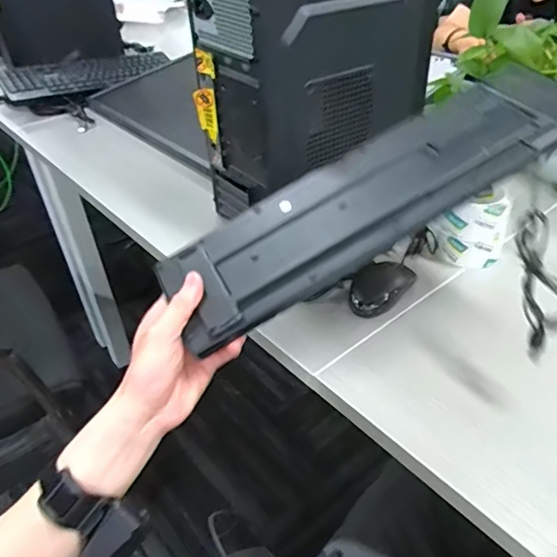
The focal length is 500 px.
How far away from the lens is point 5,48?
5.185 feet

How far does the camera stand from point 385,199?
0.460 meters

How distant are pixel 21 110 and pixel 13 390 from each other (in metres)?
0.684

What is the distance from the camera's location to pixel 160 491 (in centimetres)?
121.7

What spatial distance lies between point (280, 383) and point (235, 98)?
92.6 cm

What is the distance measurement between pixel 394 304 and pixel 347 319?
0.214 ft

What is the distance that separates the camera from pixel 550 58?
30.96 inches

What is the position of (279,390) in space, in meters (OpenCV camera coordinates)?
(0.004, 0.314, 1.404)

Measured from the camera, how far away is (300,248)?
1.487 feet

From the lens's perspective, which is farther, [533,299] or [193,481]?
[193,481]

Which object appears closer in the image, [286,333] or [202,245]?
[202,245]

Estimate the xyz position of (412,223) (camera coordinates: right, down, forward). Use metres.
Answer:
(0.118, -0.048, 0.441)

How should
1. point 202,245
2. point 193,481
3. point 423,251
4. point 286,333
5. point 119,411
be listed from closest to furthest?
point 119,411 < point 202,245 < point 286,333 < point 423,251 < point 193,481

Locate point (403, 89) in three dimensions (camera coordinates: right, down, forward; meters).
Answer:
(0.181, -0.273, 0.731)

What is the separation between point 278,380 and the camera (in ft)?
4.668

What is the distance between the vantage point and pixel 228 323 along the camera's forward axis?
426 millimetres

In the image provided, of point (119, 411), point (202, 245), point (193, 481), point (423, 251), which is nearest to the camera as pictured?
point (119, 411)

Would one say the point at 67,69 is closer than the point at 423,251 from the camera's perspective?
No

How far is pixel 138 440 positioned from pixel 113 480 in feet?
0.126

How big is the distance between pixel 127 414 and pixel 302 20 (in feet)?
1.495

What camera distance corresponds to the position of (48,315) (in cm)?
114.7

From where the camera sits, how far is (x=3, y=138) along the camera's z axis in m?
2.480

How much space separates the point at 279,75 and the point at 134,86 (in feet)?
2.700
